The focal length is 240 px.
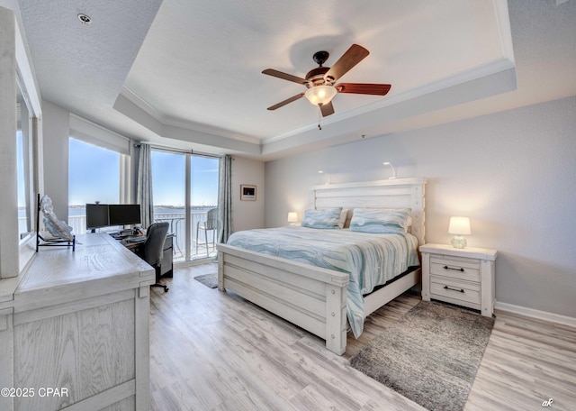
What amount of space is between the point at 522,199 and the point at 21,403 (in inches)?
161

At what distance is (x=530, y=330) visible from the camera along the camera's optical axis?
2318mm

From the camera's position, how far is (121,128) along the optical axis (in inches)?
136

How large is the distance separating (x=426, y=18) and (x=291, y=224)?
3.79 meters

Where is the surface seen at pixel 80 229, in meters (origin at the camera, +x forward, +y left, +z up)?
(3.72, 3.26, -0.37)

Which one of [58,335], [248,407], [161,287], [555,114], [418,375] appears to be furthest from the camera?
[161,287]

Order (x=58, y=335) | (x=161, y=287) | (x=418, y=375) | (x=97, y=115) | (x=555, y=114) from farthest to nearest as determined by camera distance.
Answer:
1. (x=161, y=287)
2. (x=97, y=115)
3. (x=555, y=114)
4. (x=418, y=375)
5. (x=58, y=335)

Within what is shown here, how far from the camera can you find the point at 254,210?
585cm

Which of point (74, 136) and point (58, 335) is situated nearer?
point (58, 335)

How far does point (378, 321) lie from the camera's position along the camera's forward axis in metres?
2.52

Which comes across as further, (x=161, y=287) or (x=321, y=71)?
(x=161, y=287)

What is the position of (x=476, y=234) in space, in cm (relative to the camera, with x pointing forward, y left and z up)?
(297, -236, -37)

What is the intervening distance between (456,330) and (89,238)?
3674 mm

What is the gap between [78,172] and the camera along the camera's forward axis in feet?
10.5

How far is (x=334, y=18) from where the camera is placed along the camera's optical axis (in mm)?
1795

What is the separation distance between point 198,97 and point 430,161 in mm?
3301

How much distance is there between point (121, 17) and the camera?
143cm

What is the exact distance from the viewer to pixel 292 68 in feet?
8.10

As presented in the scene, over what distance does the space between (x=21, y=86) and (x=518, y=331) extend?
4.27 meters

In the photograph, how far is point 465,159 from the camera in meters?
3.04

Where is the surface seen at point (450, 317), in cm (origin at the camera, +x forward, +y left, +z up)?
(258, -177, -122)

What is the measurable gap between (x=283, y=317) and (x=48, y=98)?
332 centimetres

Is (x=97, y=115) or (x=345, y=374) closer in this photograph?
(x=345, y=374)
